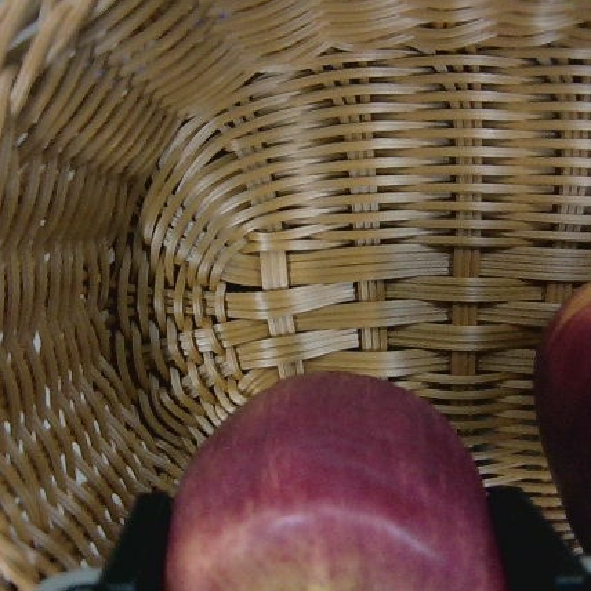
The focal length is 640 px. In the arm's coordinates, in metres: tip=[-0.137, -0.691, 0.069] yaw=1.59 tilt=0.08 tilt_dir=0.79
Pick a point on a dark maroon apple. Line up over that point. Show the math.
Dark maroon apple: pixel (333, 500)
Where the gripper would land: (303, 420)
Offset right in the image ≈ -0.004 m
Offset up in the image ≈ 0.029 m (measured parallel to the ground, though from here the point appears below the landing spot)
Image right, in the arm's axes = (cos(yaw), sin(yaw)) = (cos(1.59), sin(1.59)) = (-0.019, 1.000)
Image up, in the arm's axes = (-sin(yaw), cos(yaw)) = (-1.000, -0.019)
Move = offset right × image right + offset up × image up = -0.004 × (-0.019, 1.000) + 0.029 × (-1.000, -0.019) = (-0.029, -0.005) m
Target = tip + move = (-0.137, -0.691) + (-0.029, -0.005) = (-0.166, -0.696) m
Distance to move = √((-0.029)² + (-0.005)²) = 0.029 m
Lined up to begin with (within 0.02 m)? 0.029 ≥ 0.02, so no
